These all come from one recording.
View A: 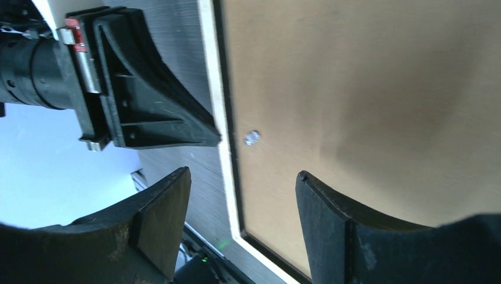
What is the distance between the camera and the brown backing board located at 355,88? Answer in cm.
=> 13.4 centimeters.
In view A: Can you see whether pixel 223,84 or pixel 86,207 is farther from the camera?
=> Pixel 86,207.
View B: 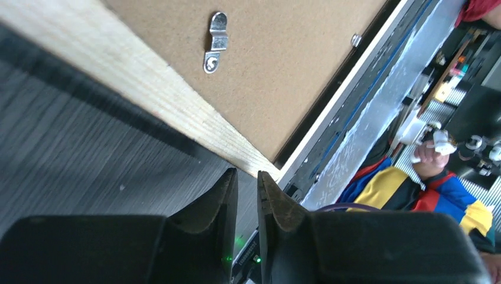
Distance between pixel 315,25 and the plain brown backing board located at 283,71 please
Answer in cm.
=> 3.4 centimeters.
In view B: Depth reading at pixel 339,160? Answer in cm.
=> 47.3 centimeters.
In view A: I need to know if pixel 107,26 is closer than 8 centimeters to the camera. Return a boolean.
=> False
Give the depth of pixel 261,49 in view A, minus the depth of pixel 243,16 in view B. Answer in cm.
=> 5.9 centimeters.
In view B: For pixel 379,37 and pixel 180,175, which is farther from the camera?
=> Pixel 379,37.
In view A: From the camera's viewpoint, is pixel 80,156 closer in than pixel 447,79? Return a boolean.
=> False
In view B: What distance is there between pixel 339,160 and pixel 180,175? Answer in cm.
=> 39.0 centimeters.
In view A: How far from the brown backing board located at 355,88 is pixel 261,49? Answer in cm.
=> 6.5 centimeters.
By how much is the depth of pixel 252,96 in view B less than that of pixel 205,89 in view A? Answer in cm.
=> 10.7 centimeters.
